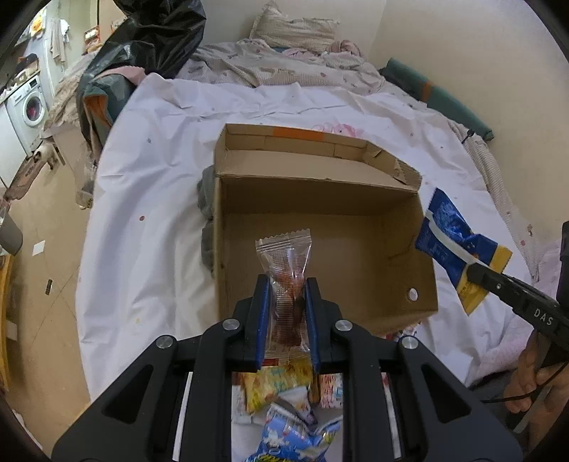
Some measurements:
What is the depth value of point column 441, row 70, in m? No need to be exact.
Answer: 0.83 m
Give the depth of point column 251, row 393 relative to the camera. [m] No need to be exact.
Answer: 0.18 m
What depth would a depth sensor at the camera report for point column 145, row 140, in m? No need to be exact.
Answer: 0.34 m
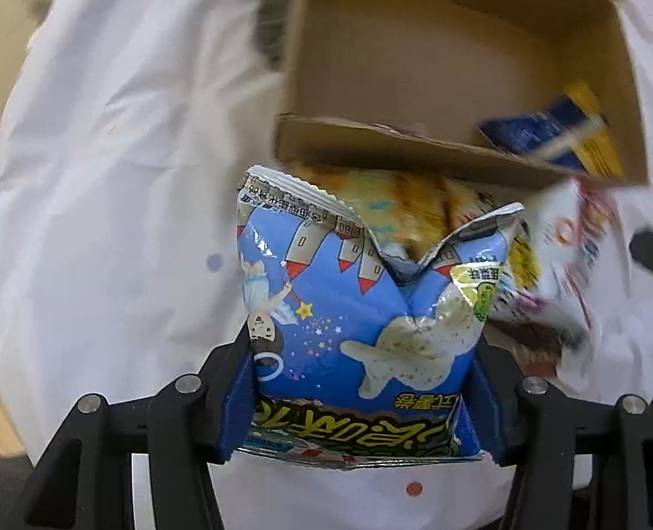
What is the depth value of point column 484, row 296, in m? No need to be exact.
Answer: 0.09 m
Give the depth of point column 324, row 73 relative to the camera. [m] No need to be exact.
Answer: 0.24 m
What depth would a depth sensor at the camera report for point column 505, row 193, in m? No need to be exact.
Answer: 0.22 m
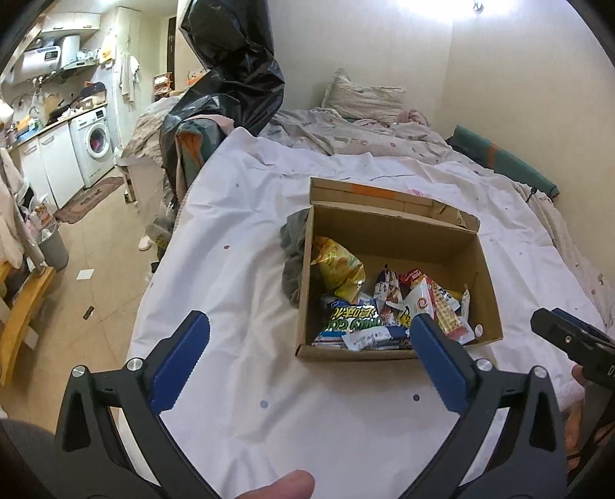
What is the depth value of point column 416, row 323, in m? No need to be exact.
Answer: 0.10 m
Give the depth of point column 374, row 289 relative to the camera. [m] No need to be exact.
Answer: 0.36 m
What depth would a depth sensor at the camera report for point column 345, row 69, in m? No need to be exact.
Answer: 1.29 m
